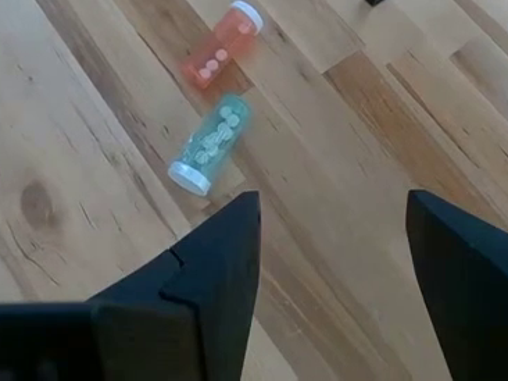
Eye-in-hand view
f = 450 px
The side offset from the fingertips to the pinkish-orange bottle works out to 6.2 cm left.
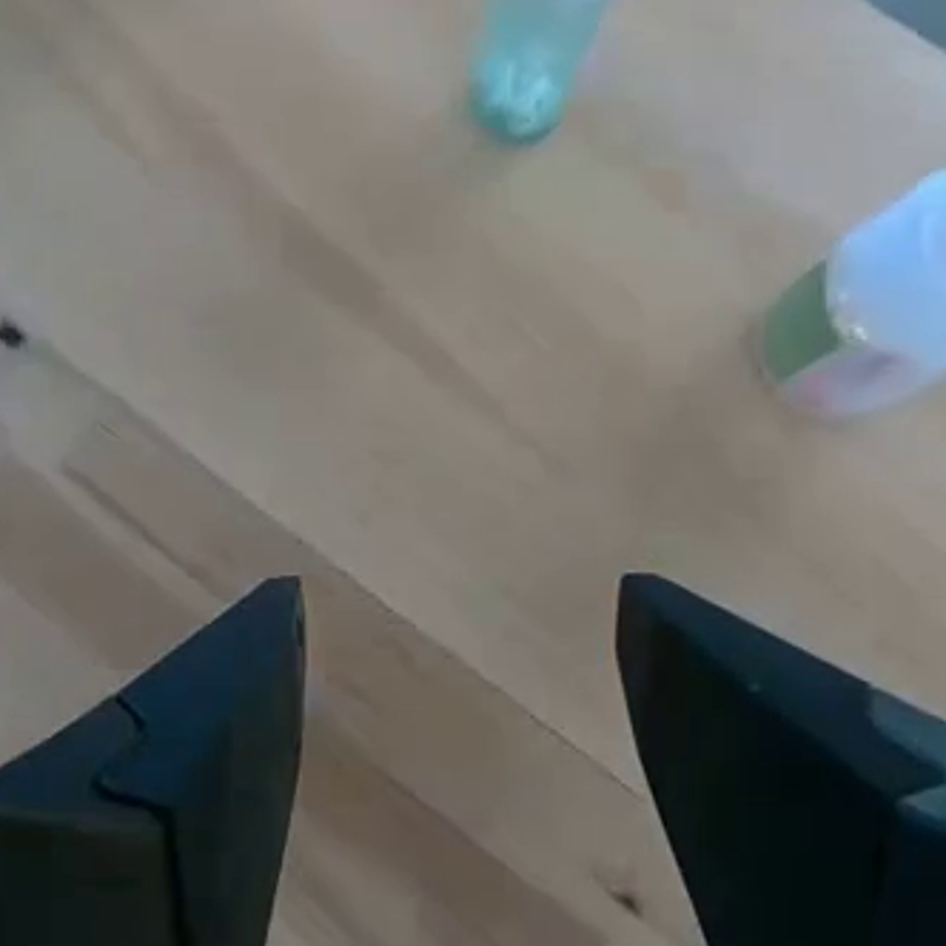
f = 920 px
The side offset from the fingertips to the small white-capped bottle located at (x=944, y=280) works out to 8.5 cm right.
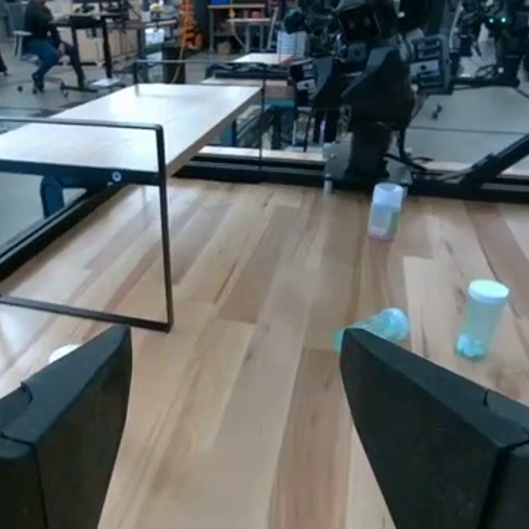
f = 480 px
The side offset from the fingertips to the white cap located at (x=488, y=293) works out to 19.9 cm right.
